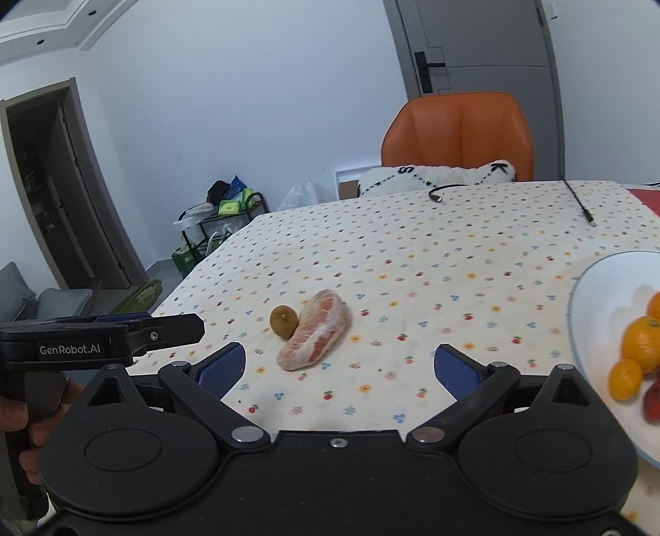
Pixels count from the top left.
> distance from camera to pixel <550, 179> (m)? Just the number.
1.45
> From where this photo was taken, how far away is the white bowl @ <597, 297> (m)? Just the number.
0.17
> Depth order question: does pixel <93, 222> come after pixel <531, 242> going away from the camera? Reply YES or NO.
YES
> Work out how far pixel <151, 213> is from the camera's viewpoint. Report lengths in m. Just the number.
2.25
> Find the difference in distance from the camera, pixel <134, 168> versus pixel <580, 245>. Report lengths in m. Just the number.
1.77
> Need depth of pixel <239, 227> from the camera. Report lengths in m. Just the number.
1.87
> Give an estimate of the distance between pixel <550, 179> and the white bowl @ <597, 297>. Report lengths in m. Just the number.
1.75
